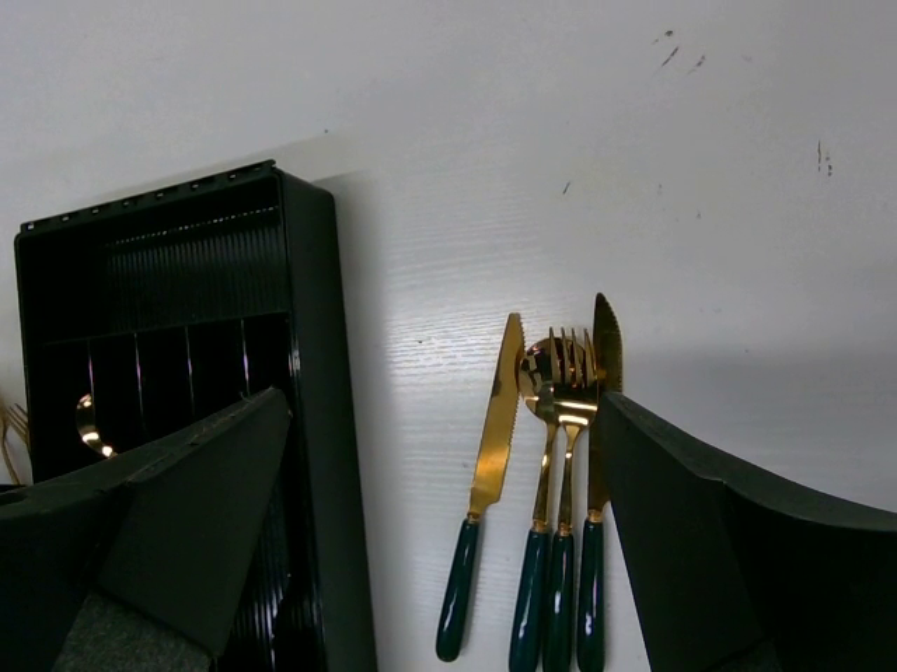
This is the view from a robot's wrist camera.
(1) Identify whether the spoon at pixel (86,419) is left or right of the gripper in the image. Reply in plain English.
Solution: In this image, the spoon at pixel (86,419) sits on the gripper's left.
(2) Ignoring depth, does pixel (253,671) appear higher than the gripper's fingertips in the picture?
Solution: No.
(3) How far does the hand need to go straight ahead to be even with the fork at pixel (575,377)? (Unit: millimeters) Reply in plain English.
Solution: Depth-wise, along the approach, the fork at pixel (575,377) lies in front of the fingers by 80 mm.
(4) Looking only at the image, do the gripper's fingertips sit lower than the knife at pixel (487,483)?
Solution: No.
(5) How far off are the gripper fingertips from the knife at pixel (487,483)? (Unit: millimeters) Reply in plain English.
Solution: The knife at pixel (487,483) sits 167 mm from the gripper's fingertips.
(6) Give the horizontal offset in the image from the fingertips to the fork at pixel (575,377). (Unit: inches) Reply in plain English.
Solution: Laterally, the fork at pixel (575,377) lies away from the gripper tips by 2.5 in to the right.
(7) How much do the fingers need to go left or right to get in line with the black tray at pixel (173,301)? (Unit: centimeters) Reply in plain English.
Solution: The horizontal offset in the image from the tool tip to the black tray at pixel (173,301) is 19.1 cm to the left.
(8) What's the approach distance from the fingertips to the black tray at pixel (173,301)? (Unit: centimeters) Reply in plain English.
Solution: The black tray at pixel (173,301) lies ahead of the gripper tips, along the gripper axis, by 17.2 cm.
